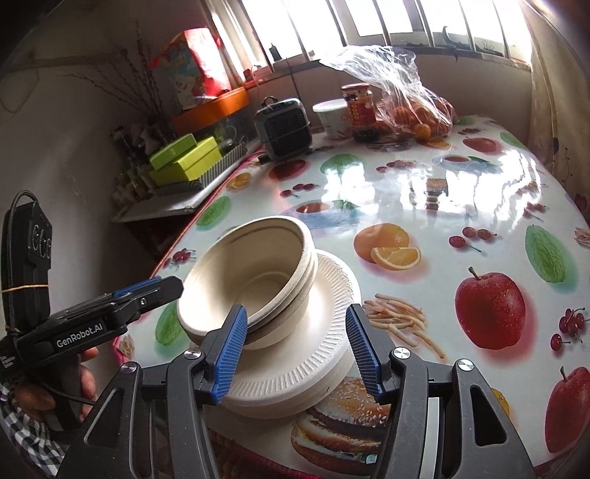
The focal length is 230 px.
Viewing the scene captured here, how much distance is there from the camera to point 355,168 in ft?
1.24

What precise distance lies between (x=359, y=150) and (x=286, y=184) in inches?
6.78

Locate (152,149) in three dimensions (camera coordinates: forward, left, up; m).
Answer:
(0.823, 0.655, 0.469)

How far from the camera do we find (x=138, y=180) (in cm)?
78.0

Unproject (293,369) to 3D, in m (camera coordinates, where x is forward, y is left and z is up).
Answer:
(0.148, 0.000, -0.085)

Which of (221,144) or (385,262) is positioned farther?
(221,144)

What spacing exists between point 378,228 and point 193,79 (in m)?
0.77

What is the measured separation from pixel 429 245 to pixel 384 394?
203mm

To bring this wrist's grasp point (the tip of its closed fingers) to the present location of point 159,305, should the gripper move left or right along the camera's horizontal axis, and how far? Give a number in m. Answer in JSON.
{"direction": "left", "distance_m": 0.098}

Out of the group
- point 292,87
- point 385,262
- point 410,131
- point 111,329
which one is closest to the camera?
point 111,329

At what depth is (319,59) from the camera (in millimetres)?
545

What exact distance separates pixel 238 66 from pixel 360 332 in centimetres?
98.1

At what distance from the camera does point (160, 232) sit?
0.97 m

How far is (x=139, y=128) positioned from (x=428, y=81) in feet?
3.89

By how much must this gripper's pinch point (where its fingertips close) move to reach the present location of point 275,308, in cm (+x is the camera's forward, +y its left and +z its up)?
(0.3, 1.2, 0.2)

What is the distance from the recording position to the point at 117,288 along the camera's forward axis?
2.969 ft

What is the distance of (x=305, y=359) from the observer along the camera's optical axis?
0.15 m

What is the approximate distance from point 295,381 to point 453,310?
0.15 m

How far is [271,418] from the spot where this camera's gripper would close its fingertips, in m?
0.10

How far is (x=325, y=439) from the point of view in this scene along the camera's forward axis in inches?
5.02

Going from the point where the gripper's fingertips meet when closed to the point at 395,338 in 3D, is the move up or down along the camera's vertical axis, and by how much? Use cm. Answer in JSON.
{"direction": "down", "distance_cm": 3.7}

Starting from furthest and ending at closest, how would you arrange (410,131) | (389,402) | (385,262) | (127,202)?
(127,202), (410,131), (385,262), (389,402)

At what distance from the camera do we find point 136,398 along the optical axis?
4.9cm

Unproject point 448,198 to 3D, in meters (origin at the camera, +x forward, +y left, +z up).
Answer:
(0.253, -0.211, 0.071)

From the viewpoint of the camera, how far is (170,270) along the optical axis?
0.35 meters

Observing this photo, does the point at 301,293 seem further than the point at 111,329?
Yes

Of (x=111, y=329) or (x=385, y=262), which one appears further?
(x=385, y=262)
